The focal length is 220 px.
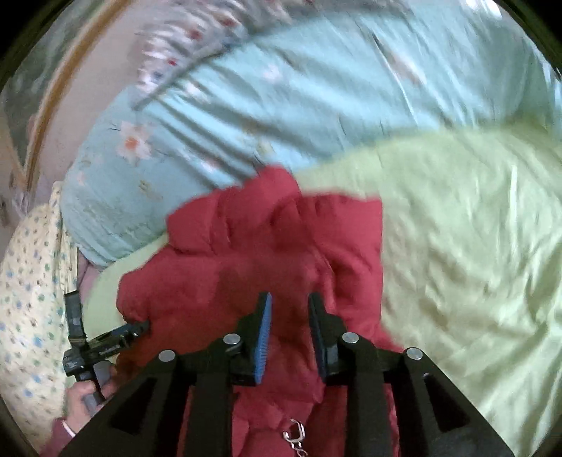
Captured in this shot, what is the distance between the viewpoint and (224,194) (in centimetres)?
37.0

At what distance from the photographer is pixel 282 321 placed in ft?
0.570

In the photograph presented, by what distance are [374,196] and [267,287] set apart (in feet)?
0.651

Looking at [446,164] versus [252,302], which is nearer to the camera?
[252,302]

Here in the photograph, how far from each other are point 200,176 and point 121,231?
31.6cm

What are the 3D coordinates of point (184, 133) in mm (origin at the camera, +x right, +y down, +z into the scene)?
(-181, -194, 328)

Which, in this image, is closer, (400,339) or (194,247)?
(400,339)

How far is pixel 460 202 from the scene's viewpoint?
207 millimetres

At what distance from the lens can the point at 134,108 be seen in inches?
11.17

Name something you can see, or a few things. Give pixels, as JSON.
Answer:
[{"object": "dotted yellow cloth", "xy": [27, 281]}, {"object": "metal clasp", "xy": [295, 434]}, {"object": "jacket", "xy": [245, 253]}]

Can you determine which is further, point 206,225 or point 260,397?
point 206,225

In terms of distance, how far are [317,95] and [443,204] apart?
25.5 cm

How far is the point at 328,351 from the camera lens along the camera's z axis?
7.3 cm

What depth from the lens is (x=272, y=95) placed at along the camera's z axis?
0.302 m

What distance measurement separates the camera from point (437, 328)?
149 mm

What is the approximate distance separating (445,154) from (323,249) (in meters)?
0.280

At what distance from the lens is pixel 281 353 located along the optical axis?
164 millimetres

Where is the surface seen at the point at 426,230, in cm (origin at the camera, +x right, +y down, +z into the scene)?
(16.3, -1.2, 21.3)
